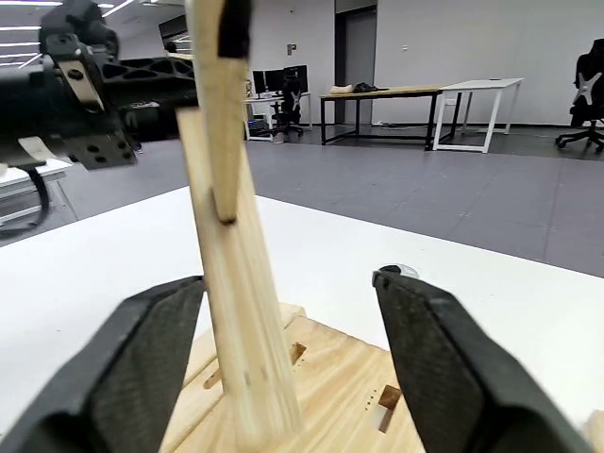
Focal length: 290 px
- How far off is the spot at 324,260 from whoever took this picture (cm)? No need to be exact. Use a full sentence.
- Along the camera's viewing axis, the spot at 324,260 is 42 centimeters out.
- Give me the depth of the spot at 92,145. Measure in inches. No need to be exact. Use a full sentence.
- The distance from the camera to the spot at 92,145 is 7 inches.
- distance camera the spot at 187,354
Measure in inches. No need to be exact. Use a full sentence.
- Relative to the camera, the spot at 187,354 sits at a depth of 3 inches.
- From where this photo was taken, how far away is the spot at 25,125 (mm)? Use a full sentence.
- The estimated depth of the spot at 25,125 from the camera is 159 millimeters.
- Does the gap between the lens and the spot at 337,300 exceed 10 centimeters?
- Yes.
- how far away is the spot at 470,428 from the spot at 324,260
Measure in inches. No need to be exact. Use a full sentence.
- The segment joining the spot at 324,260 and the spot at 470,428 has a length of 14 inches.
